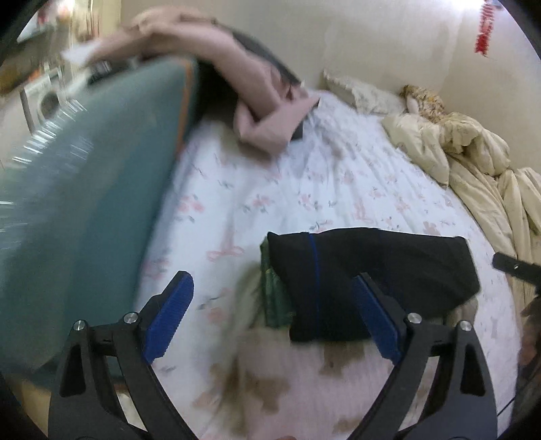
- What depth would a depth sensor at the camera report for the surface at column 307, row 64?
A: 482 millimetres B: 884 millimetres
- B
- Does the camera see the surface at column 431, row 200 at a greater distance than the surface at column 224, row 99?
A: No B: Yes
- A
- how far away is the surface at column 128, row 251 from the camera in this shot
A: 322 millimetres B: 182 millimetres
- B
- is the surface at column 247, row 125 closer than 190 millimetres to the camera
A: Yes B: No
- B
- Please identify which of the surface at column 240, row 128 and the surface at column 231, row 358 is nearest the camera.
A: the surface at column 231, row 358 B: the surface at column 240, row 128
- A
